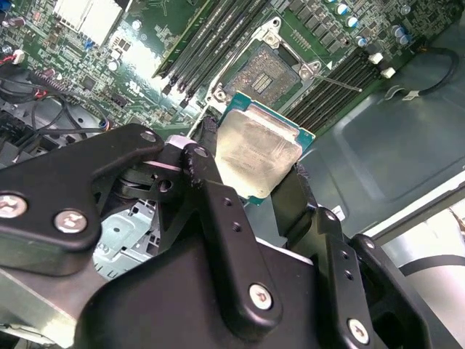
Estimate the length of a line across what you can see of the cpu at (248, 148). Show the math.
Physical span ~ 4.3 cm
Edge pixels: (217, 130), (288, 172)
Span in pixels = sqrt((288 - 217)**2 + (172 - 130)**2) = 82 px
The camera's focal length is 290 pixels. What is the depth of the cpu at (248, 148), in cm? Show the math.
Depth = focal length * physical span / span in pixels = 290 * 4.3 / 82 = 15.2 cm
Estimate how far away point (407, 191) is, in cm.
19.7
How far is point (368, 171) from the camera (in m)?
0.240
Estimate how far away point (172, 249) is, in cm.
7.2
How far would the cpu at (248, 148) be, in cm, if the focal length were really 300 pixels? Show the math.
Depth = focal length * physical span / span in pixels = 300 * 4.3 / 82 = 15.7 cm
